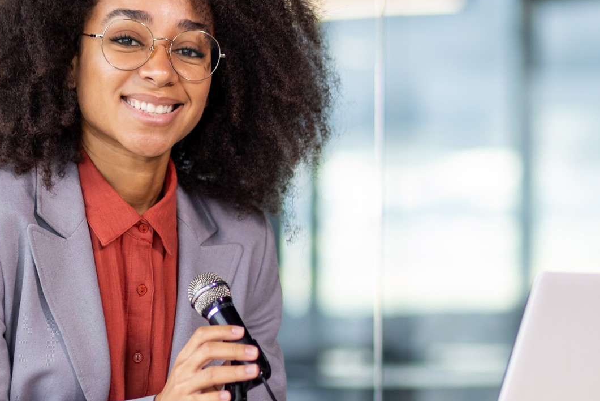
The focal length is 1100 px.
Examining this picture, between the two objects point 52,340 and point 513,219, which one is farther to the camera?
point 513,219

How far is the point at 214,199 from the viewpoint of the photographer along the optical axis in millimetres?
2076

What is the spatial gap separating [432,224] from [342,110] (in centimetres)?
56

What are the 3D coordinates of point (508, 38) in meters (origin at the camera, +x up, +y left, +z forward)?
(0.61, -0.79, 4.19)

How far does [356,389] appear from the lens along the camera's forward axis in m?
4.21

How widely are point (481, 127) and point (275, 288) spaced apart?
7.75 feet

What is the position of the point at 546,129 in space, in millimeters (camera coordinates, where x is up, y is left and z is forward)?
(268, -931, 4186)

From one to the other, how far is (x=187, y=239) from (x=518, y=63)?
8.49ft

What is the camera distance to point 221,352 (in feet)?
4.20

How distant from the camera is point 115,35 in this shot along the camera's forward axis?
73.4 inches

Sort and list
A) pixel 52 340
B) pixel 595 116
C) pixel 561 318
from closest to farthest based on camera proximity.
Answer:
pixel 561 318 → pixel 52 340 → pixel 595 116

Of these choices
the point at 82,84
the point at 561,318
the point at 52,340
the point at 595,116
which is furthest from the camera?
the point at 595,116

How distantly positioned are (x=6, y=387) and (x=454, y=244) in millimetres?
2833

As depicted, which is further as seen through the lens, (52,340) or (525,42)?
(525,42)

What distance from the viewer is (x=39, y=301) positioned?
162cm

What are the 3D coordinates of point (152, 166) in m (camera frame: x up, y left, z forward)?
(0.06, 0.26, 1.94)

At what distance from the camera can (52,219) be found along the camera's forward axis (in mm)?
1696

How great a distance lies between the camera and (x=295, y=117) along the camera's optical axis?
7.19 feet

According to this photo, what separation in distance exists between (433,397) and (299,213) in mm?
881

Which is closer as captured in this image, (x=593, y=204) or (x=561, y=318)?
(x=561, y=318)

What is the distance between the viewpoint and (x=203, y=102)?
195 cm

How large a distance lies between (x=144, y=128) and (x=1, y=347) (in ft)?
1.54

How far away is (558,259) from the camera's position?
4173 mm
